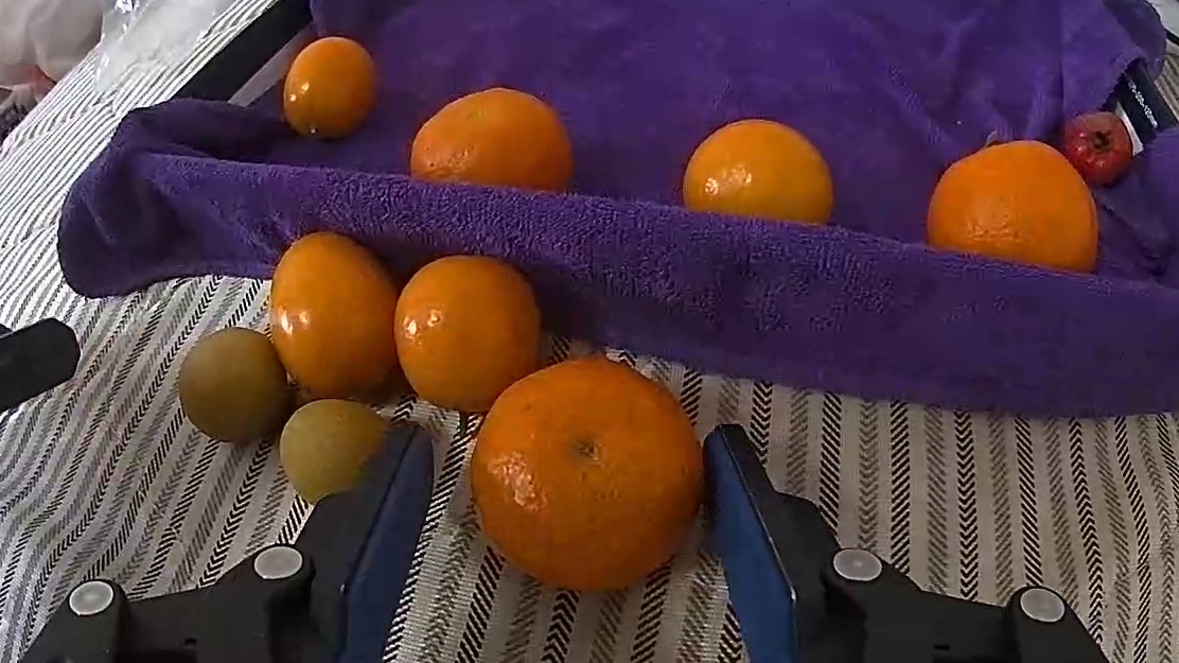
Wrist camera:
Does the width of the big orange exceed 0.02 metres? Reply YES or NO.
YES
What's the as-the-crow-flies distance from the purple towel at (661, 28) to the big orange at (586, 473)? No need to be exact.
0.18 metres
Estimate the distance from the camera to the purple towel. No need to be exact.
0.23 metres
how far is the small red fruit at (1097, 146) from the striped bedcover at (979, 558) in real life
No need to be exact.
0.13 metres
